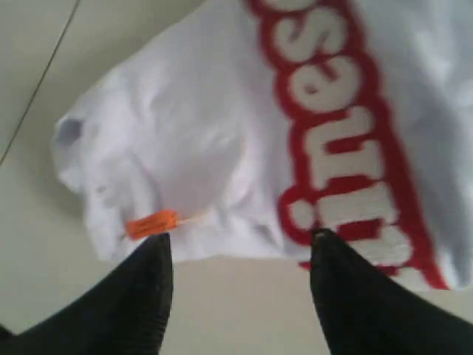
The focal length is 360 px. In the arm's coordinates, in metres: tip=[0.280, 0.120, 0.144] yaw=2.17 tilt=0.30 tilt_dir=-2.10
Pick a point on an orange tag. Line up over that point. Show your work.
Orange tag: pixel (152, 223)
Spot straight below the gripper: (262, 191)
Gap right in the image ≈ -0.072 m
Gap up in the image ≈ -0.021 m
Image right, in the arm's axes = (cos(yaw), sin(yaw)) = (cos(2.17), sin(2.17)) = (-0.564, 0.826)
Image up, in the arm's axes = (-sin(yaw), cos(yaw)) = (-0.826, -0.564)
Move = gap right · image right + gap up · image up = -0.072 · (-0.564, 0.826) + (-0.021) · (-0.826, -0.564) = (0.058, -0.048) m
Target = tip + move = (0.280, 0.120) + (0.058, -0.048) = (0.338, 0.072) m
Length of the move = √(0.058² + (-0.048)²) = 0.075 m
Lined up before moving (within 0.02 m)? 0.075 ≥ 0.02, so no
